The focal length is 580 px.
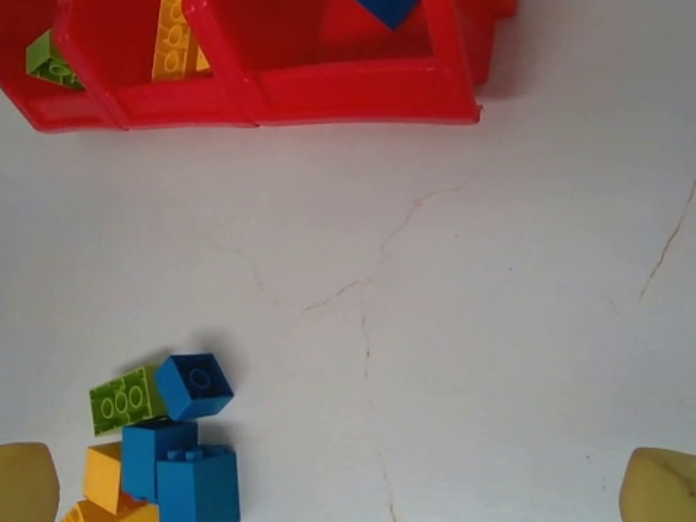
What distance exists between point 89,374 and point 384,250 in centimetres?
26.7

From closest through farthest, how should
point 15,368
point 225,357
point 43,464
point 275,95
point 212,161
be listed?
1. point 43,464
2. point 275,95
3. point 225,357
4. point 212,161
5. point 15,368

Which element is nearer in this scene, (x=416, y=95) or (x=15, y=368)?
(x=416, y=95)

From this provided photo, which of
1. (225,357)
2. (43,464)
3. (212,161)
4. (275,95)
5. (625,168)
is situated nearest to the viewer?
(43,464)

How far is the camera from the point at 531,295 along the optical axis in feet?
0.771

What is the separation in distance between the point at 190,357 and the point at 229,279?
5.2 centimetres

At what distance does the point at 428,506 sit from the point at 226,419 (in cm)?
13.2

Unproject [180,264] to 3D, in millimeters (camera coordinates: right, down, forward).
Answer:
(-108, 2, 367)

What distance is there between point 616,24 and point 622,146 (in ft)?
0.161

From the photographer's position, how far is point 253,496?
1.025 ft

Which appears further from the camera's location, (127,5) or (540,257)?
(127,5)

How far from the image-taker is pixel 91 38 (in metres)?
0.329

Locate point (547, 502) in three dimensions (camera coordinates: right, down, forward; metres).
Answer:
(0.078, 0.094, 0.224)

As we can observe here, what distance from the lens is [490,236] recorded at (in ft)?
0.811

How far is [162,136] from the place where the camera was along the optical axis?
1.279 feet

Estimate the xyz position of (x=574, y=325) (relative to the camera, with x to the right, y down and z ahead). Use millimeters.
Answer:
(88, 25, 224)

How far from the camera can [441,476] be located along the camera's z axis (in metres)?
0.250

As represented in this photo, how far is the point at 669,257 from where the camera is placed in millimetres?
208

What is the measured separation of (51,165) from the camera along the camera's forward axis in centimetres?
47.9

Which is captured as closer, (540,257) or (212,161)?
(540,257)

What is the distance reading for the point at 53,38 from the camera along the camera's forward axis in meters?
0.325

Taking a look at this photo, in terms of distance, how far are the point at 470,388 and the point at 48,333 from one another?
363 mm

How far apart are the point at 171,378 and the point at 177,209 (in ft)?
0.384
